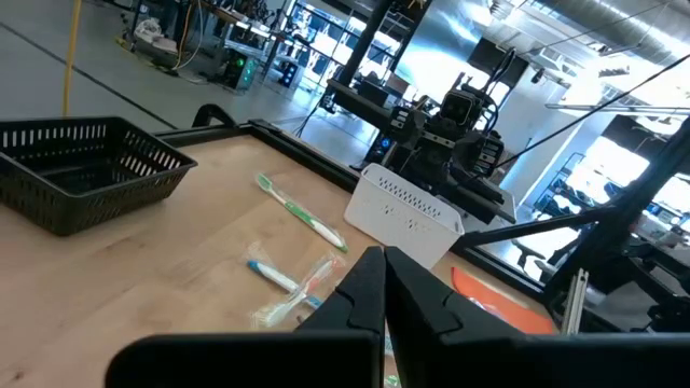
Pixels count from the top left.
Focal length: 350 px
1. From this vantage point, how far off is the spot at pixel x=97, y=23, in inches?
approximately 165.8 inches
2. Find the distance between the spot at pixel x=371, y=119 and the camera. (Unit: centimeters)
approximately 117.4 centimeters
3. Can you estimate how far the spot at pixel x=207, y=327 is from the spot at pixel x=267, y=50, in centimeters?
approximately 510.1 centimeters
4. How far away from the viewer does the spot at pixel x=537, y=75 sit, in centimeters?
approximately 437.2 centimeters
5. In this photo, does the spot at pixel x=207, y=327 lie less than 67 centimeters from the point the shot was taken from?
yes
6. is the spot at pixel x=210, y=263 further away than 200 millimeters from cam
yes
